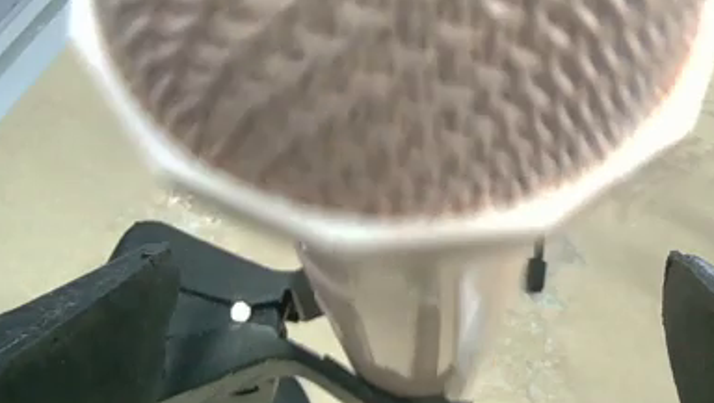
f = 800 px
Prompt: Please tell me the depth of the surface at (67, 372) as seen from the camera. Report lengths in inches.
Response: Its depth is about 4.4 in.

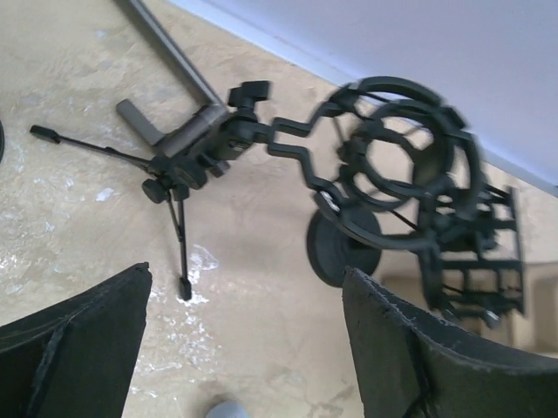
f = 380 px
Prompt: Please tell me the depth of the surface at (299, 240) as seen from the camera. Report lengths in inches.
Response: Its depth is about 17.1 in.

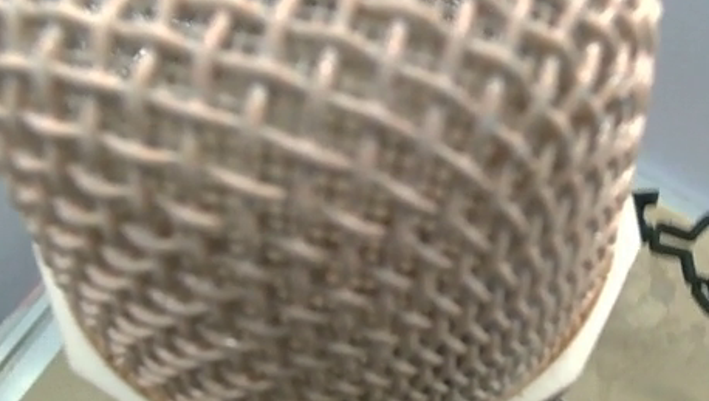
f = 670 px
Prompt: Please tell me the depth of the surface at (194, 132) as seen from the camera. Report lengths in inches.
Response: Its depth is about 2.0 in.

